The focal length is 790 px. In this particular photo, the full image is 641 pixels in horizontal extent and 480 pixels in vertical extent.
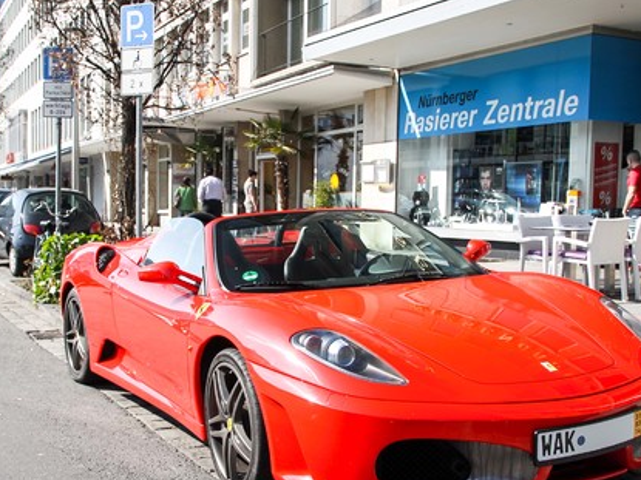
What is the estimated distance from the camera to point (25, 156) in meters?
62.1

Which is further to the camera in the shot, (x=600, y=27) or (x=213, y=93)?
(x=213, y=93)

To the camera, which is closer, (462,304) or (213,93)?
(462,304)

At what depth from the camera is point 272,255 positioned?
437 centimetres

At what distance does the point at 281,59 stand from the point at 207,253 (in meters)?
17.7

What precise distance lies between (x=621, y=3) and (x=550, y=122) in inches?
96.5

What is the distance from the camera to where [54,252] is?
983 centimetres

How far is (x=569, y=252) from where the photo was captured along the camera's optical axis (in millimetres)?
9802

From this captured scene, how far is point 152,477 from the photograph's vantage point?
3.93 m

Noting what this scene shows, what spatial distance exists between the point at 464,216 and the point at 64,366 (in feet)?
33.8

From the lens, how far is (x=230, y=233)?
4371mm

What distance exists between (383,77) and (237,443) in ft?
45.9

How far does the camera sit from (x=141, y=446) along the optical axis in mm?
4433

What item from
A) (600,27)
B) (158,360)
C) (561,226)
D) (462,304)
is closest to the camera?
(462,304)

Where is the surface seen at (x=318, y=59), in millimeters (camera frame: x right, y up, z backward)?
(-37, 3546, -15560)

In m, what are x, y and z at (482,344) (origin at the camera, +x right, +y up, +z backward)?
(0.67, -0.43, -3.29)

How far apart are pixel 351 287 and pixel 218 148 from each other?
22581 millimetres

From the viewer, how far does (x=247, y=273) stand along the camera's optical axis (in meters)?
4.08

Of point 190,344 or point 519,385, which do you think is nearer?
point 519,385

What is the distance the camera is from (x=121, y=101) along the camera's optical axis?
12268mm

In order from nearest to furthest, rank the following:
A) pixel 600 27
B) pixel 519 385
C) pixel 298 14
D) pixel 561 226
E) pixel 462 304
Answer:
1. pixel 519 385
2. pixel 462 304
3. pixel 561 226
4. pixel 600 27
5. pixel 298 14

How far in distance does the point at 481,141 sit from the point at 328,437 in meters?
12.6

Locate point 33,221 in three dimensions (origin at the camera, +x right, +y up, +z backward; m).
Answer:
(-4.87, 0.31, -13.14)
